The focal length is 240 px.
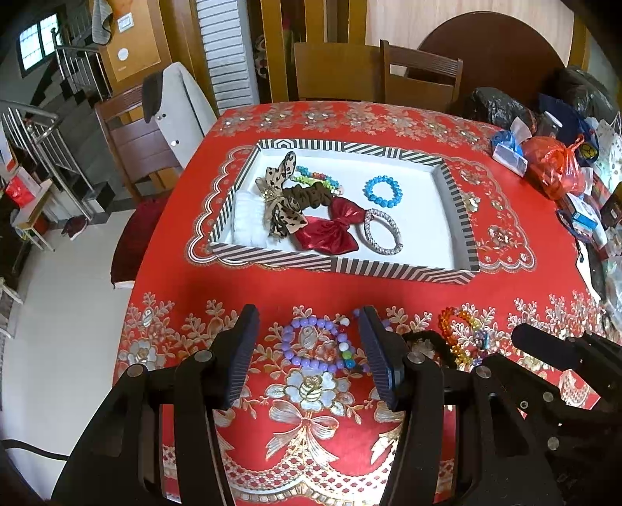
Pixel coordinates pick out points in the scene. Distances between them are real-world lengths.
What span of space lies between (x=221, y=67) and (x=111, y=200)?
158.0 centimetres

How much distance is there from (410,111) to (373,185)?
0.393m

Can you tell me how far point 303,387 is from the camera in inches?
8.32

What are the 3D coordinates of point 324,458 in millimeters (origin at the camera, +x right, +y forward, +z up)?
(16, 169, -197)

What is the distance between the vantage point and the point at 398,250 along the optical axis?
0.934 feet

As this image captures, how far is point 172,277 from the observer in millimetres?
282

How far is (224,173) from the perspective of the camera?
0.393 m

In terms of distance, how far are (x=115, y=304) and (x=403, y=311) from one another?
4.856ft

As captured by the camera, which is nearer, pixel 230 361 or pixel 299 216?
pixel 230 361

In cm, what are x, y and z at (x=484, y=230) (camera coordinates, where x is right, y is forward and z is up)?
(28.4, 31.0, 3.9)

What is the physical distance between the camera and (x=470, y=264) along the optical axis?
25.0 centimetres

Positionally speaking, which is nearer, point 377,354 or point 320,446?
point 377,354

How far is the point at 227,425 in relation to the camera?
187 mm

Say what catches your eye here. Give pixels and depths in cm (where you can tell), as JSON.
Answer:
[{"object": "blue bead bracelet", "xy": [383, 191]}, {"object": "red bow", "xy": [331, 234], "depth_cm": 28.2}, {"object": "striped tray", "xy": [350, 269], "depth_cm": 26.3}, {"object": "silver bangle", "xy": [383, 232]}, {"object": "purple bead bracelet", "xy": [307, 345]}]

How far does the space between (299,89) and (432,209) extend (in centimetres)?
86.6

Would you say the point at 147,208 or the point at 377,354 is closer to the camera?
the point at 377,354

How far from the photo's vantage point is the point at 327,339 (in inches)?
9.33

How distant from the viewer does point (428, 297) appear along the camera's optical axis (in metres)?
0.257
